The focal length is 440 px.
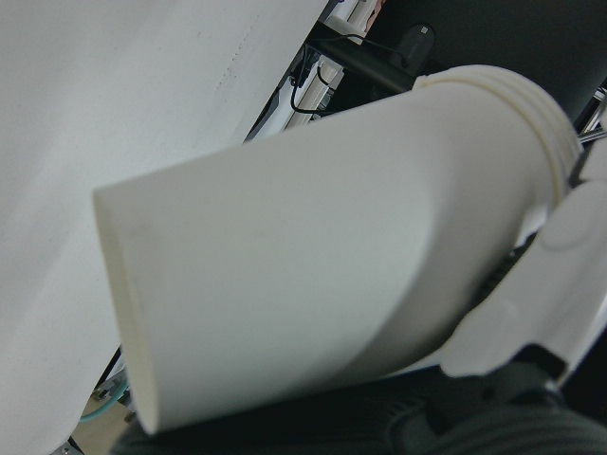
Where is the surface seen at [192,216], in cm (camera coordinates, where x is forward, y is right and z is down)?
(10.2, -2.6, -0.3)

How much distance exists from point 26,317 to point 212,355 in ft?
0.792

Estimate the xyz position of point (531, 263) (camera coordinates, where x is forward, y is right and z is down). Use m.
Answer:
(0.099, 0.051, 0.007)

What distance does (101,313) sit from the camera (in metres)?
0.387

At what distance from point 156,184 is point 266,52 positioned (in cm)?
31.4

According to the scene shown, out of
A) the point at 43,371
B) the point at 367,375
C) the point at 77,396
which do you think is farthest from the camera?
the point at 77,396

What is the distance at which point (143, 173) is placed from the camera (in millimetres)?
312

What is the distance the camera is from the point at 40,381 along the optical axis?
352mm

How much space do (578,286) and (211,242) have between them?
0.079m

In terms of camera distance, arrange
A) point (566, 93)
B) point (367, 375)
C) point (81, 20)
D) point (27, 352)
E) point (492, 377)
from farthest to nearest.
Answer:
point (566, 93) > point (27, 352) > point (81, 20) > point (367, 375) > point (492, 377)

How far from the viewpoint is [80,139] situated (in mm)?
228

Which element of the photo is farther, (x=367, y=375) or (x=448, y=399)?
(x=367, y=375)

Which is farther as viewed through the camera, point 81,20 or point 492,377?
point 81,20

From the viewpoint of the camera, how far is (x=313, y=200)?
0.106 meters

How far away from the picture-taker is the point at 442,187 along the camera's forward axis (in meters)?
0.110

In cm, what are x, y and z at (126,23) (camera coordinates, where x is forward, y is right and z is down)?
(21.0, -8.5, -10.0)

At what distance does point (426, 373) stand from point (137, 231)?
0.074m

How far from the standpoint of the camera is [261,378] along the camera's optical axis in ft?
0.336

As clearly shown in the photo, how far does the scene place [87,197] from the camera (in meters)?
0.264

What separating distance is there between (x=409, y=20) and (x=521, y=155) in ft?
1.938

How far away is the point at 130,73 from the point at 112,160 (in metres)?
0.057

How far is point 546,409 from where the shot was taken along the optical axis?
81 mm
